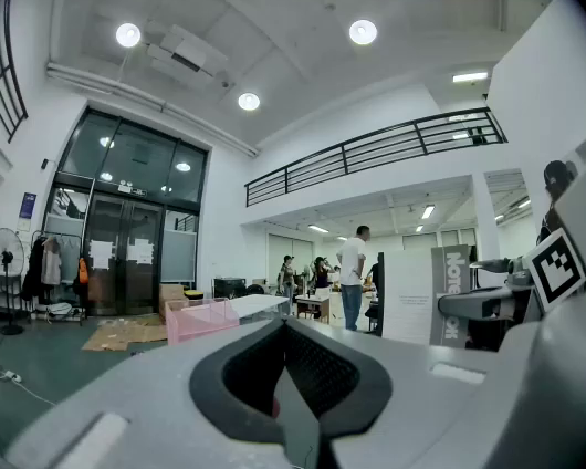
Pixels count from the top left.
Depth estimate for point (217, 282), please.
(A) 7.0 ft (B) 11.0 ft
B
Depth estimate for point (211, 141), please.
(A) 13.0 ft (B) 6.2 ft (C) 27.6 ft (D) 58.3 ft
A
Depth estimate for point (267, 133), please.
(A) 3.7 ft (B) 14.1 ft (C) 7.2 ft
B
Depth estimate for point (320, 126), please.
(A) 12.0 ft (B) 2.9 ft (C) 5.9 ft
A
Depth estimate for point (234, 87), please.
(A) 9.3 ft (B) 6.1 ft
A
